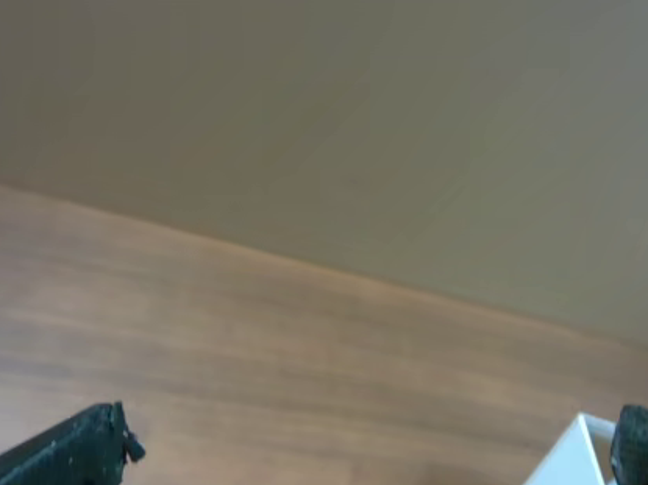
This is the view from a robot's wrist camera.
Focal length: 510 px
Tell me how far into the scene the spot at (456, 46) sits, measured from the camera. Measure in centimeters. Digits only.
=> 49.1
how far between the spot at (402, 432) and the spot at (464, 222)
Measure in centimeters. Digits only.
=> 26.4
how far away is the spot at (303, 117) from the spot at (408, 286)
Measure in centimeters. Digits only.
=> 26.0
Give me the range from the camera to the spot at (121, 365). Measure in centimeters. Digits only.
=> 44.4
Could you estimate how far the spot at (408, 286) is from the camera? Measure in centimeters. Digits only.
=> 66.1
